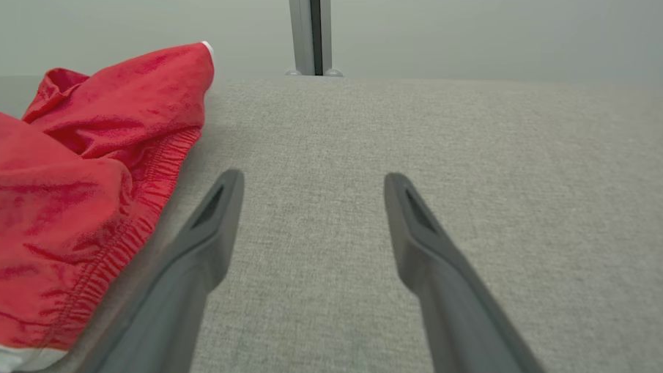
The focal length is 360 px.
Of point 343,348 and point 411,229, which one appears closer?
point 411,229

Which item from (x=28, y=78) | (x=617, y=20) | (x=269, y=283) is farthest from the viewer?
(x=617, y=20)

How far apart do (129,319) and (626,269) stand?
0.209 m

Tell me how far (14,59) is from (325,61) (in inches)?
27.15

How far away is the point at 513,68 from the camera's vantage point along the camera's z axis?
0.614 meters

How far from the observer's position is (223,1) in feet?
1.953

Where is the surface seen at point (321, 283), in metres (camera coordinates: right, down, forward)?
(-0.005, 0.045, 0.171)

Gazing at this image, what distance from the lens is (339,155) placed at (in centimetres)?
24.5

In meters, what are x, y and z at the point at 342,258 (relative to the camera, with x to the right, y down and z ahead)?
(0.005, 0.035, 0.181)

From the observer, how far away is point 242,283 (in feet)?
0.562

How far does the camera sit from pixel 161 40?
65.1cm

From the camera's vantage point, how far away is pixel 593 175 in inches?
8.84

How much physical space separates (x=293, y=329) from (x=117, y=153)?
0.415 ft

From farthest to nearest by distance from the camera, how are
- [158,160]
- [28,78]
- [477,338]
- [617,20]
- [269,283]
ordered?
[617,20], [28,78], [158,160], [269,283], [477,338]

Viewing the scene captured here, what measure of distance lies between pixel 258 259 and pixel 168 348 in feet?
0.395

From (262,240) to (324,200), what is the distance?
0.044 meters

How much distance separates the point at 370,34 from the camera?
61.1cm

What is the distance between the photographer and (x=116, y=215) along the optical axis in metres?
0.150

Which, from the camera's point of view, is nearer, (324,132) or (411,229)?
(411,229)

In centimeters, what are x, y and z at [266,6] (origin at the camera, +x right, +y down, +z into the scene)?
(-11.4, -31.3, 59.5)

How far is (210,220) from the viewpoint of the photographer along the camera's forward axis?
8.5 centimetres

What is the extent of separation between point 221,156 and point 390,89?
0.598ft

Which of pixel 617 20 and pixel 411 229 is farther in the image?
pixel 617 20
